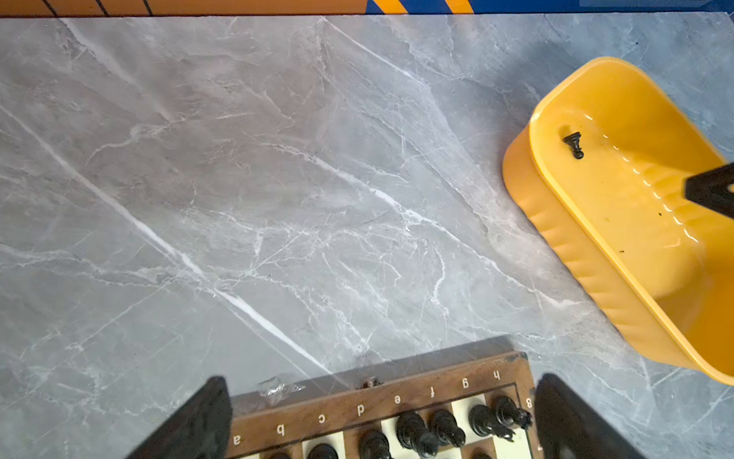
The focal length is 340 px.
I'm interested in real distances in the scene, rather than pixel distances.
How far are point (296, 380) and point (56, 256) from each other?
0.18 metres

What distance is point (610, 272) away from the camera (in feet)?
0.83

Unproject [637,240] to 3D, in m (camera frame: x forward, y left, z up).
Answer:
(0.322, -0.264, -0.009)

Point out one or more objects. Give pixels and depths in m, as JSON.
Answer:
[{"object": "board", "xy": [437, 379], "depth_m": 0.251}]

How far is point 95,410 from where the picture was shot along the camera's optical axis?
0.23 meters

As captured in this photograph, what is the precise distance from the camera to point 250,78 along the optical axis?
0.971 ft

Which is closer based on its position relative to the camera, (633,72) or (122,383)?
(122,383)

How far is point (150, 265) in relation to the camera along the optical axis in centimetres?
25.1

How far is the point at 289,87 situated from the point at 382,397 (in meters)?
0.24

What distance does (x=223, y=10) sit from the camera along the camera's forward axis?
1.051 feet

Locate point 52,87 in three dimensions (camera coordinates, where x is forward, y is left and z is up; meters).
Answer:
(0.267, 0.239, 0.102)

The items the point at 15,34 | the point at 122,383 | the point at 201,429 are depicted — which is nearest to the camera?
the point at 201,429

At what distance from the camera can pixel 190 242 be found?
10.20 inches

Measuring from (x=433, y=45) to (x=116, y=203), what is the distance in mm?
307

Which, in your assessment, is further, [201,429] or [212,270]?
[212,270]

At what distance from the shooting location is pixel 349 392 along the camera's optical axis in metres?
0.25

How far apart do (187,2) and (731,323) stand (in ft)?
1.77

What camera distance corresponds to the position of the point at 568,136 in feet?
1.10
